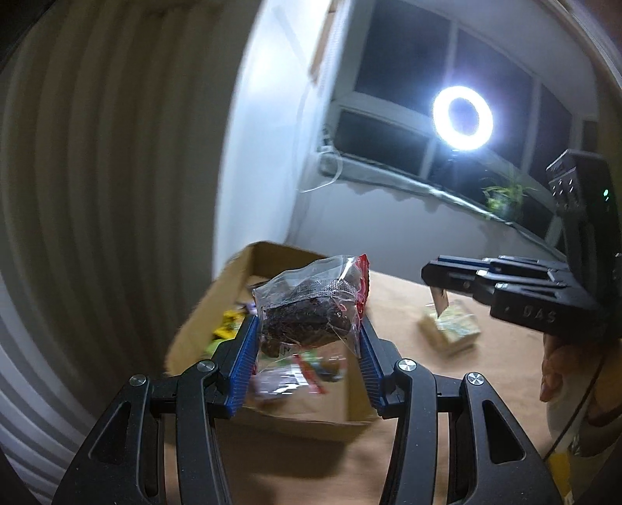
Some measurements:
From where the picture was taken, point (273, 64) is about 0.22 metres away.
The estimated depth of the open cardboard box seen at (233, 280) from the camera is 0.29 metres.
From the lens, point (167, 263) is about 0.24 metres away.
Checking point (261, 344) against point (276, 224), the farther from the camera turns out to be point (276, 224).
